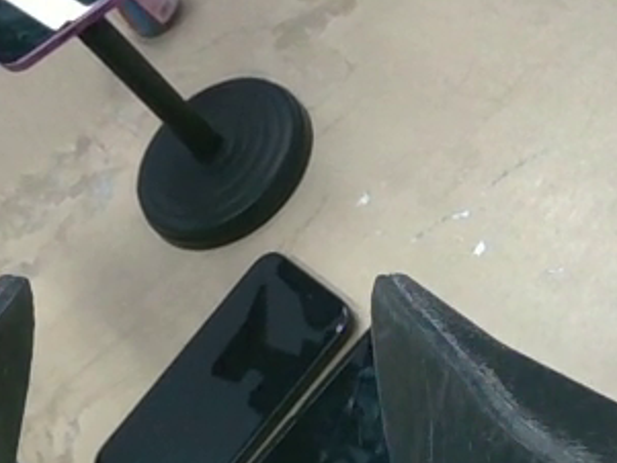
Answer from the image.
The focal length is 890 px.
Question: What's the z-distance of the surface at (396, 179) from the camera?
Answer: 18.1 in

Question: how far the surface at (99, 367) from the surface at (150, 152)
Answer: 5.3 in

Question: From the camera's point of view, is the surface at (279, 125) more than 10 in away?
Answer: yes

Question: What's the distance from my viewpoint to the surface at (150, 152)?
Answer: 21.1 in

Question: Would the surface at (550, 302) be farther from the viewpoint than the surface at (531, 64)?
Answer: no

